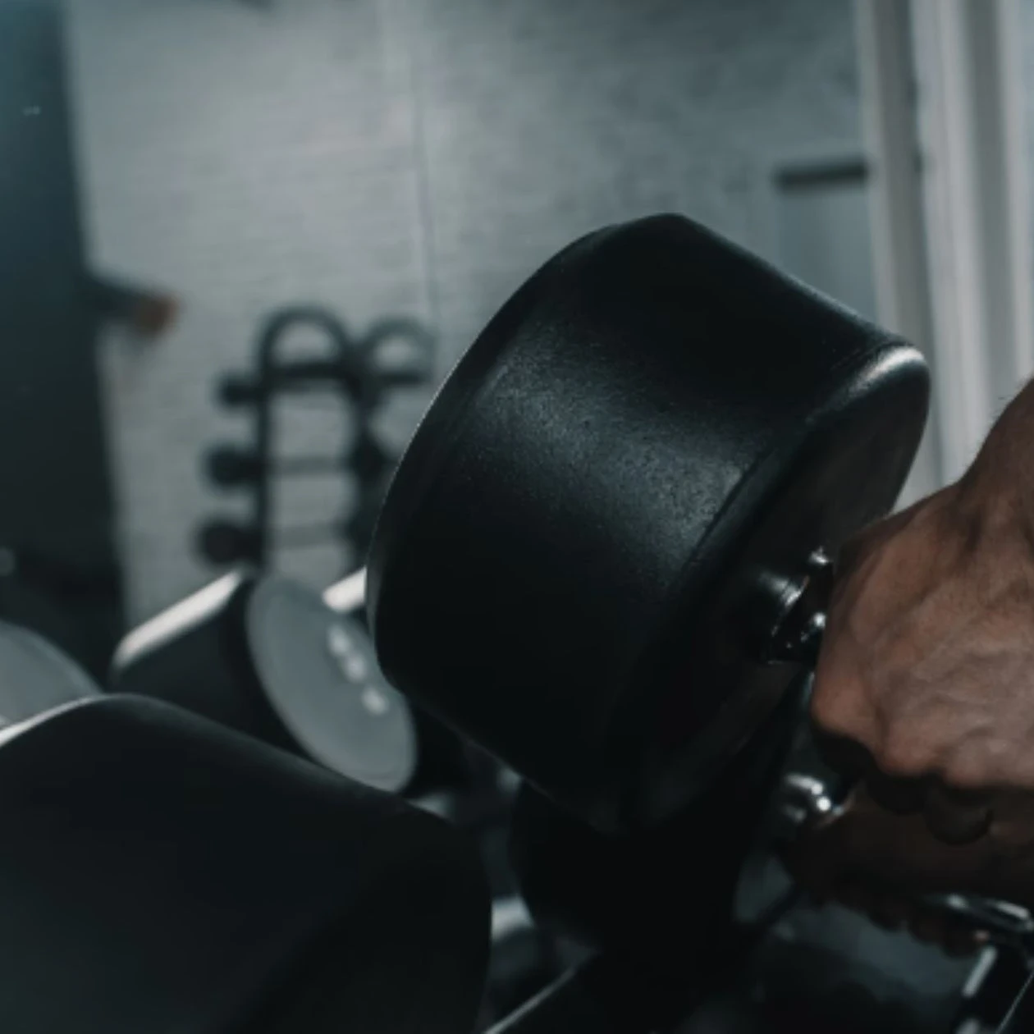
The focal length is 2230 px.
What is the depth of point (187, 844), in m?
0.63
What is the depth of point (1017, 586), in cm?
64.1
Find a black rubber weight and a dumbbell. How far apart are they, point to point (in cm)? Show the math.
Black rubber weight: pixel (633, 508), depth: about 66.4 cm
Dumbbell: pixel (707, 613), depth: about 67.4 cm
Offset in the image plane: about 3.9 cm
Depth offset = 67.4 - 66.4 = 1.0 cm
Distance = sqrt(offset in the image plane^2 + depth offset^2) = sqrt(3.9^2 + 1.0^2) = 4.0 cm
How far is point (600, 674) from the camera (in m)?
0.66
